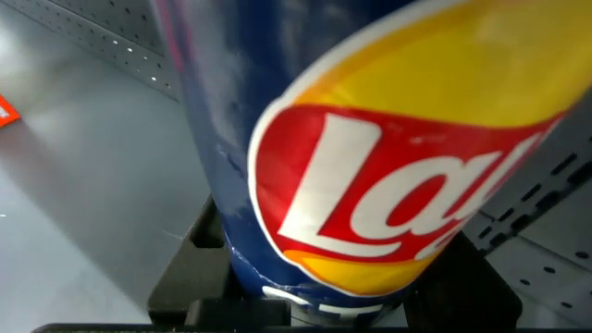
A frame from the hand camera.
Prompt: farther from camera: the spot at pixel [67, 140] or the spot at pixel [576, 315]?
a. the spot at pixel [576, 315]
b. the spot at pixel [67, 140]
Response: b.

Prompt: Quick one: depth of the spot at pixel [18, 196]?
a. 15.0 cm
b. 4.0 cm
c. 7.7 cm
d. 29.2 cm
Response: d.

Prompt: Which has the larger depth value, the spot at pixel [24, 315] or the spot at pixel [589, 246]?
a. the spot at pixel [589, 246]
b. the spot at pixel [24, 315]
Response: b.

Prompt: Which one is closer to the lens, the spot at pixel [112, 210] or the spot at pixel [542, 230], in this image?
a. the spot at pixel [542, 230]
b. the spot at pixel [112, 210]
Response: a.

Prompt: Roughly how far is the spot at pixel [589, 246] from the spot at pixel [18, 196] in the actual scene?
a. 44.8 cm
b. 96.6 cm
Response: a.

